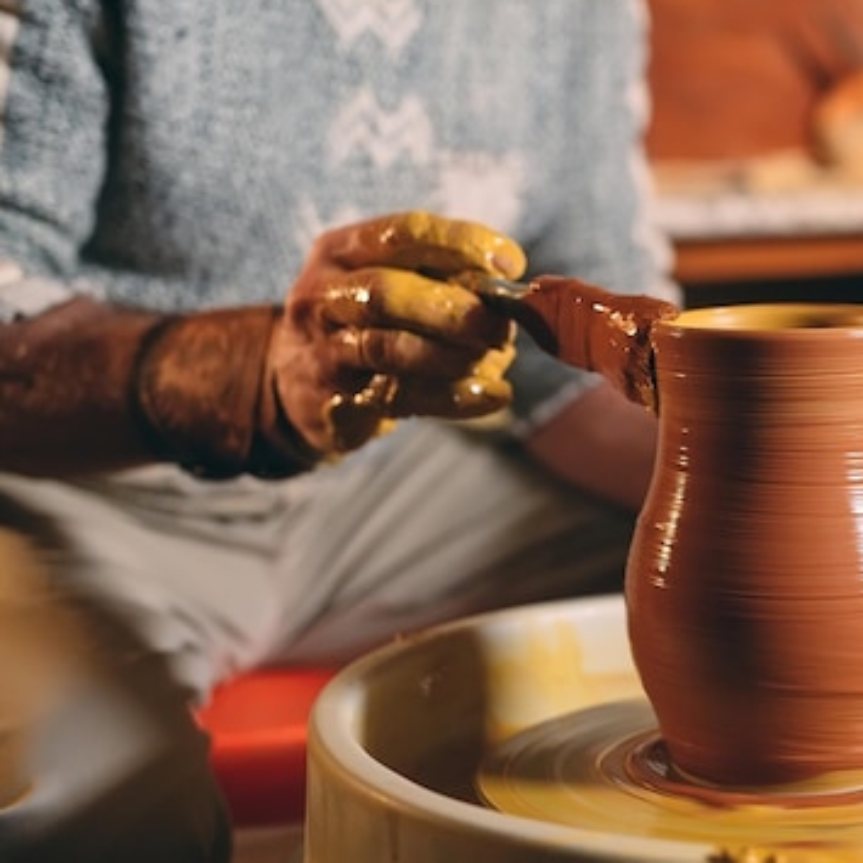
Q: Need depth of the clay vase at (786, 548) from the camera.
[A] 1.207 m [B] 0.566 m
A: [A]
